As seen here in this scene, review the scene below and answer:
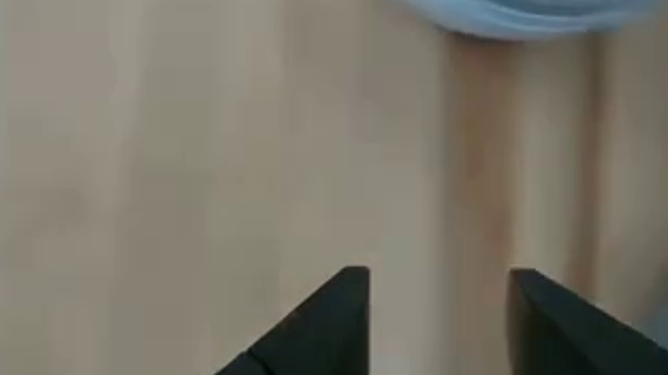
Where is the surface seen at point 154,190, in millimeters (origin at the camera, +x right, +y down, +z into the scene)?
(-75, 1, 298)

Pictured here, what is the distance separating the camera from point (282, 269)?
30.3 cm

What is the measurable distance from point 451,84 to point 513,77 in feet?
0.105

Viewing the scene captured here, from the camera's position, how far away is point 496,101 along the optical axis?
1.072 ft

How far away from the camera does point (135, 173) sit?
0.298 metres

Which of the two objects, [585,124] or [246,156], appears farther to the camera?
[585,124]

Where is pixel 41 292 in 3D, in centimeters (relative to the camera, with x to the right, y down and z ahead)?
(-11.7, 4.3, 28.8)

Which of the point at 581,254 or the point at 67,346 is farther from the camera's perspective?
the point at 581,254

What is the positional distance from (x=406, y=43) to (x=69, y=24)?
0.147 meters

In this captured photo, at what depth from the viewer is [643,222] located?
1.092ft

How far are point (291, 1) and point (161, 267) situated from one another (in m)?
0.131

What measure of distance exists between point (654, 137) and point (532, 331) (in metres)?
0.287

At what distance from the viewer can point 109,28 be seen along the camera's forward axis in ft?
0.991

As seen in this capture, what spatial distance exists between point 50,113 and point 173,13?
2.63 inches

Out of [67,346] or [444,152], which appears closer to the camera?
[67,346]

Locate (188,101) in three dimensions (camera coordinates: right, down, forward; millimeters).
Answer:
(-62, -37, 304)

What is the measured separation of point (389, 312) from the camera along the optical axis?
1.012 ft

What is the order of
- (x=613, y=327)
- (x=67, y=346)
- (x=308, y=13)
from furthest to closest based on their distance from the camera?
(x=308, y=13), (x=67, y=346), (x=613, y=327)

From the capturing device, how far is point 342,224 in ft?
1.015

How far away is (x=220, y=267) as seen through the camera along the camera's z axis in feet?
0.982

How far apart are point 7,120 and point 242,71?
9.7 cm

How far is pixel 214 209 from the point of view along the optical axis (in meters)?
0.301

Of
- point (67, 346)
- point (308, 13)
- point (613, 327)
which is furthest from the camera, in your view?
point (308, 13)
